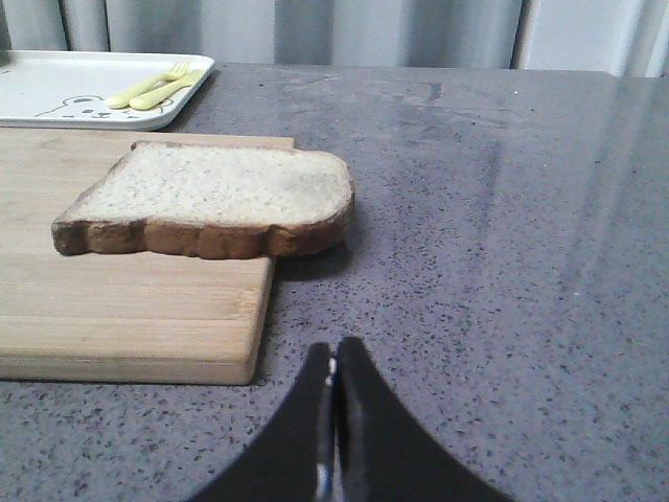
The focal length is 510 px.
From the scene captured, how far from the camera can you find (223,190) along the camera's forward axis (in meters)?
0.278

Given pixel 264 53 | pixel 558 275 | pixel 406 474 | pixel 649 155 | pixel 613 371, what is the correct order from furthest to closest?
1. pixel 264 53
2. pixel 649 155
3. pixel 558 275
4. pixel 613 371
5. pixel 406 474

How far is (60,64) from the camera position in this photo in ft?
2.103

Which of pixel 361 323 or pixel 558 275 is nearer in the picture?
pixel 361 323

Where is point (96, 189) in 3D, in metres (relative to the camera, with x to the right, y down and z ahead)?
(-0.123, -0.026, 0.272)

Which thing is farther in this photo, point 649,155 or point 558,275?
point 649,155

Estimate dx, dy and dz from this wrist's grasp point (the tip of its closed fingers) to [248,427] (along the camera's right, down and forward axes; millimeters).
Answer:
(-33, 35, 69)

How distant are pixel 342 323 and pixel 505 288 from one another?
3.50 inches

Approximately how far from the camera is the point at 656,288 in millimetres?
266

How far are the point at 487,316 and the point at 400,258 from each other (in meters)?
0.060

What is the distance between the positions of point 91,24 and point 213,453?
68.4cm

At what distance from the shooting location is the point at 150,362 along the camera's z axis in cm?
19.5

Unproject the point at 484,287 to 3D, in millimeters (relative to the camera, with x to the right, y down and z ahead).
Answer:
(78, 24, 262)

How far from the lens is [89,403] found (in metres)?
0.192

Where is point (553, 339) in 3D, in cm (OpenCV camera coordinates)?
(9.8, 4.4, 22.9)

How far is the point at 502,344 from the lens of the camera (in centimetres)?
22.6

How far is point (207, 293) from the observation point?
0.225m

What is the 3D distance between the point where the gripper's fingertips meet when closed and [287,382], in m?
0.093

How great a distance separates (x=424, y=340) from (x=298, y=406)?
5.89 inches

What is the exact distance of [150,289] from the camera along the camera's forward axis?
0.746ft

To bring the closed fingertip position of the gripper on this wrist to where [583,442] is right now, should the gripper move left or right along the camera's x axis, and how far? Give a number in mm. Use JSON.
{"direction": "right", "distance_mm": 86}

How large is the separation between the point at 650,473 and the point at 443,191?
0.726ft

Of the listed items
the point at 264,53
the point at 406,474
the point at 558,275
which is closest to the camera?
the point at 406,474

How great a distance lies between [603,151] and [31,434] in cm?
44.6

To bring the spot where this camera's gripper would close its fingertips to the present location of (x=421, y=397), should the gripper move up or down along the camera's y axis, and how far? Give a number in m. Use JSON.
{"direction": "down", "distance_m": 0.029}

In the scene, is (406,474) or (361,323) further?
(361,323)

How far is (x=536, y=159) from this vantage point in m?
0.421
